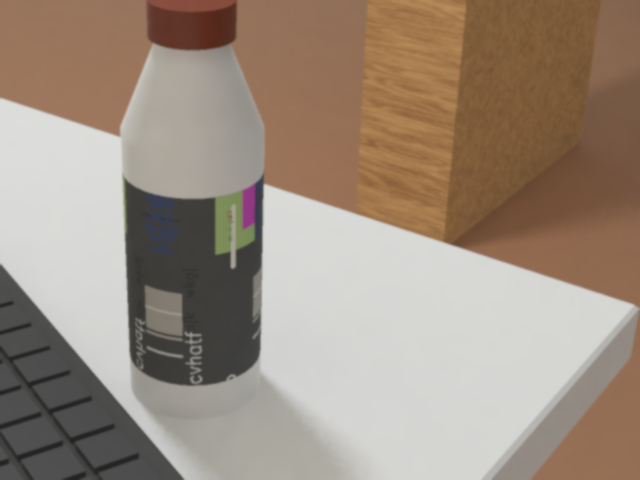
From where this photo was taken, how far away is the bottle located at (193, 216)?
42.0 cm
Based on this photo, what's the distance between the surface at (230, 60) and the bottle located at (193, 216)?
5.4 cm
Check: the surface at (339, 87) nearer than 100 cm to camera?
no
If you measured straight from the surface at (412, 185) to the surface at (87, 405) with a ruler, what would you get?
165.3 cm
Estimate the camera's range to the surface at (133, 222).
43.2 cm
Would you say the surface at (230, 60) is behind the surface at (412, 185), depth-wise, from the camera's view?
no
